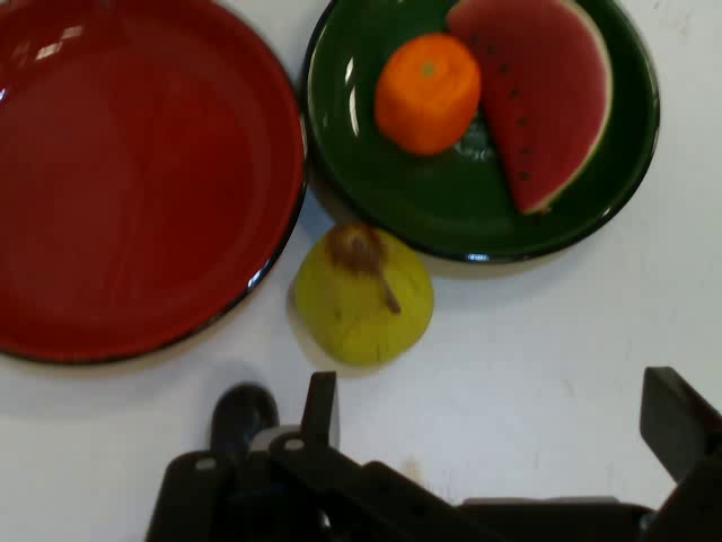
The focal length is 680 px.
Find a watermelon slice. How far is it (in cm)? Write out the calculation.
Location: (547, 96)
Edges: (484, 112), (608, 65)
Apparent span = √((608 - 484)² + (112 - 65)²) = 133 px
Physical span ≈ 7.9 cm
Depth = focal length × physical span / apparent span = 680 × 7.9 / 133 = 40.4 cm
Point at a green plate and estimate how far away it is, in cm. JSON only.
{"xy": [371, 169], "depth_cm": 44.0}
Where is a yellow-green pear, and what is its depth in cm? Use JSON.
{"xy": [364, 296], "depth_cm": 34.5}
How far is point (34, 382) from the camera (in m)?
0.394
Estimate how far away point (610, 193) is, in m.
0.416
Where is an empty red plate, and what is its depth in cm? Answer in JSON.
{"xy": [124, 182], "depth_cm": 43.0}
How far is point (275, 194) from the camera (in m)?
0.419
